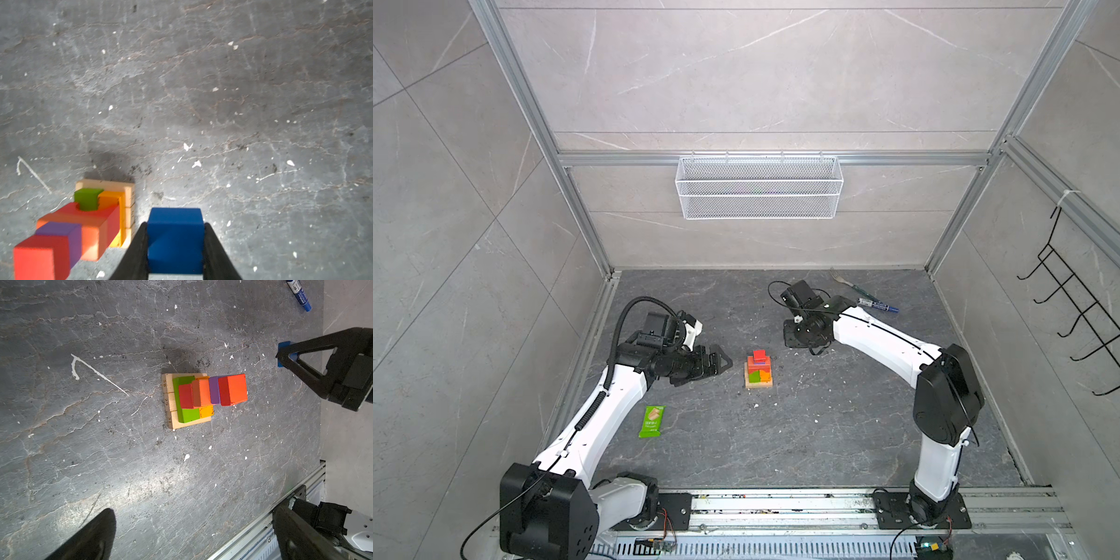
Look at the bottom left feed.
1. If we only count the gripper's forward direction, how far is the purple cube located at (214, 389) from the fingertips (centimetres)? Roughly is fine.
About 13 cm.
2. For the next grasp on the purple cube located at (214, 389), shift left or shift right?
The answer is right.
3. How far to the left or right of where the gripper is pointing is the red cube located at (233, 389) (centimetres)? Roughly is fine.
Just about 4 cm right.
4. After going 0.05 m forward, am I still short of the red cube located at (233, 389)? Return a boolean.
true
